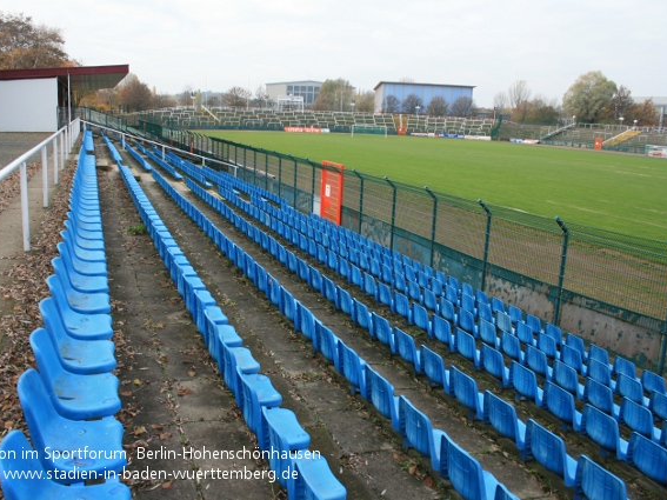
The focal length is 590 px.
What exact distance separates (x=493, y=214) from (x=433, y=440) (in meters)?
6.45

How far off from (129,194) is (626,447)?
15696 mm

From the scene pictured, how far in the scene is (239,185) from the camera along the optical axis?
857 inches

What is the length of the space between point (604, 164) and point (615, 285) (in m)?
39.6

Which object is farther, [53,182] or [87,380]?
[53,182]

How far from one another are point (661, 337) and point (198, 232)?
10015 millimetres

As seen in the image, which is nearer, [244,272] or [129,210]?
[244,272]

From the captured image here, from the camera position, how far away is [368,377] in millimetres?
6017

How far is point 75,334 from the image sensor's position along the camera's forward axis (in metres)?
5.15

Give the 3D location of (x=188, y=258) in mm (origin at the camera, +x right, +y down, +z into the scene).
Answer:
(-2948, 167, 12048)

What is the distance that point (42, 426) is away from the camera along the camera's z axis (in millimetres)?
3519

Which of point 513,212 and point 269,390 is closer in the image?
point 269,390

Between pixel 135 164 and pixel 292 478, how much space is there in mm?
26047

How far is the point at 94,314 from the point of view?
5.92 m

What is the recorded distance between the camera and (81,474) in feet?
11.0

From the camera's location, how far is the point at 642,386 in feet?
24.6

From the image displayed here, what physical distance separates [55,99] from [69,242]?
31189 millimetres

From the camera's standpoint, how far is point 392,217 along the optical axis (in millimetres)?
13916

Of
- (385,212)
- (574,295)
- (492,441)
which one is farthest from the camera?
(385,212)

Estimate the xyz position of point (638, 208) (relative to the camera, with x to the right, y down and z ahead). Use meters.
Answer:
(12.18, -1.65, 24.05)

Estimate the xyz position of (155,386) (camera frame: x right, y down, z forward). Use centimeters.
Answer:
(-180, 139, 600)

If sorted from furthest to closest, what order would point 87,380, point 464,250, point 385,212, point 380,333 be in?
point 385,212
point 464,250
point 380,333
point 87,380

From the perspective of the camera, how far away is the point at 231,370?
5.70m
